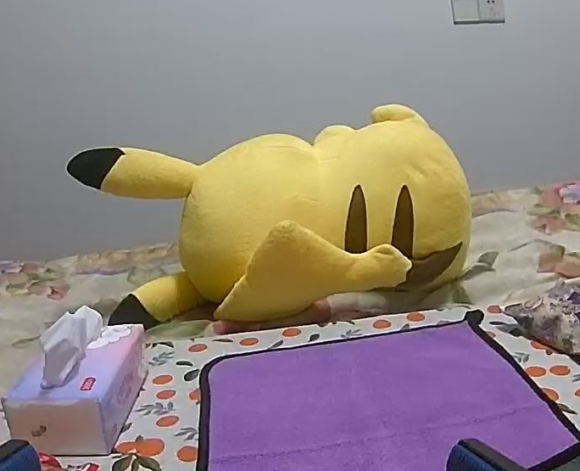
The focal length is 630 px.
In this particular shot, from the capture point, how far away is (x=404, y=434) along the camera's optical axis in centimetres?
47.2

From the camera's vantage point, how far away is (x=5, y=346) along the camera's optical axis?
0.76 meters

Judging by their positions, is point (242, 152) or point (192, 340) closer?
point (192, 340)

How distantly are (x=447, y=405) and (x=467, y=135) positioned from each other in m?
1.50

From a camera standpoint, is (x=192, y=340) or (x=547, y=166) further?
(x=547, y=166)

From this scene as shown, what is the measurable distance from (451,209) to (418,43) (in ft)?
3.83

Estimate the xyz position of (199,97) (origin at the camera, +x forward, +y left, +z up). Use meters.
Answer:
(1.789, 0.256, 0.402)

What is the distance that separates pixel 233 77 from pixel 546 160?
3.322 ft

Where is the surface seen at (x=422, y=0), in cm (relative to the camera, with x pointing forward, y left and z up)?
(176.9, -39.9, 70.4)

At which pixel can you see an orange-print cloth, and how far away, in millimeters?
(149,459), 472 millimeters

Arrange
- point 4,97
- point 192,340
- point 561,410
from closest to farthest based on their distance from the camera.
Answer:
point 561,410 → point 192,340 → point 4,97

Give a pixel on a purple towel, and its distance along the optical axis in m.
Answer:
(360, 406), 0.520 m

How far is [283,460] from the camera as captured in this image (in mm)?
454

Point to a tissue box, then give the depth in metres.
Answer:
[80, 400], 0.470 metres

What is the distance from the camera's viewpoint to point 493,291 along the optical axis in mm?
802

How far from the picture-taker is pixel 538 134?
1.89 metres

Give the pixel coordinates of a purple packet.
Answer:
(577, 319)

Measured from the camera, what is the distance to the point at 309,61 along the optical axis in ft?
5.88

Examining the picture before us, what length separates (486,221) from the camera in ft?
3.46

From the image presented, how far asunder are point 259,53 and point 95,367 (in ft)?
4.64

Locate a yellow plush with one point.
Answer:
(310, 213)

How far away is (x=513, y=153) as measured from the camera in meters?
1.90
